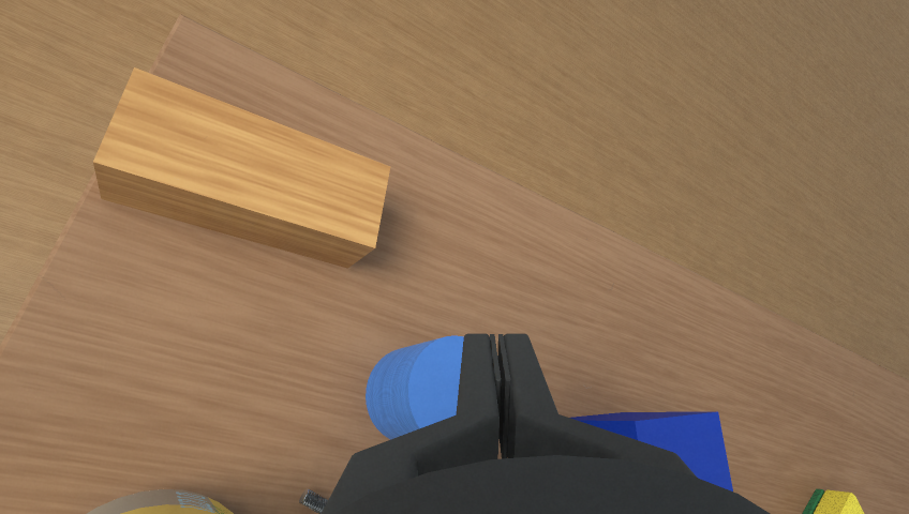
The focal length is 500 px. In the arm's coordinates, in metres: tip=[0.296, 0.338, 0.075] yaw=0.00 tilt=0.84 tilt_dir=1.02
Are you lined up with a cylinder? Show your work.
Cylinder: at (415, 386)
Going straight down, the gripper lands at: (345, 390)
Error right in the image ≈ 0.013 m
Error up in the image ≈ 0.000 m
Image right, in the arm's axes = (cos(yaw), sin(yaw)) = (cos(0.00), sin(0.00)) = (1.000, 0.000)
Image up, in the arm's axes = (-sin(yaw), cos(yaw)) = (0.000, 1.000)
Move = error right * image right + error up * image up = 0.013 * (1.000, 0.000) + 0.000 * (0.000, 1.000) = (0.013, 0.000) m
Target = tip + move = (0.296, 0.338) + (0.013, 0.000) = (0.309, 0.338) m
Length of the move = sqrt(0.013^2 + 0.000^2) = 0.013 m
Lined up (within 0.02 m)? 0.013 < 0.02, so yes
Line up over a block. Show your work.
Block: at (238, 174)
Going straight down, the gripper lands at: (345, 390)
Error right in the image ≈ -0.057 m
Error up in the image ≈ 0.075 m
Image right, in the arm's axes = (cos(yaw), sin(yaw)) = (cos(0.00), sin(0.00)) = (1.000, 0.000)
Image up, in the arm's axes = (-sin(yaw), cos(yaw)) = (0.000, 1.000)
Move = error right * image right + error up * image up = -0.057 * (1.000, 0.000) + 0.075 * (0.000, 1.000) = (-0.057, 0.075) m
Target = tip + move = (0.296, 0.338) + (-0.057, 0.075) = (0.239, 0.413) m
Length of the move = sqrt((-0.057)^2 + 0.075^2) = 0.094 m
Lined up before moving (within 0.02 m)? 0.094 >= 0.02, so no
